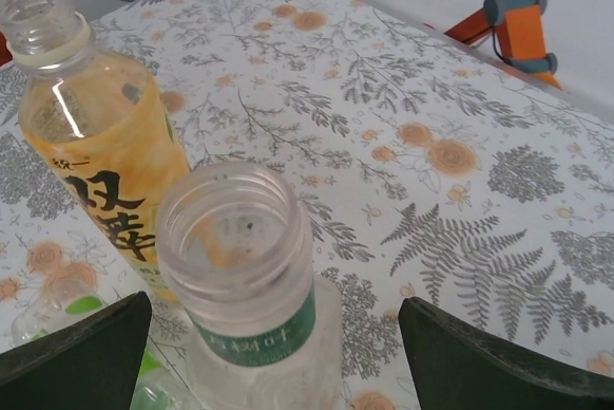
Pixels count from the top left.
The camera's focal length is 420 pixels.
Does the slim bottle at <92, 113> fall inside the right half of the frame?
A: yes
B: no
Answer: B: no
Nudging the slim bottle at <92, 113> so it sits nearer the image's vertical centre line means moving it which way, right or left?
A: left
B: right
Answer: B: right
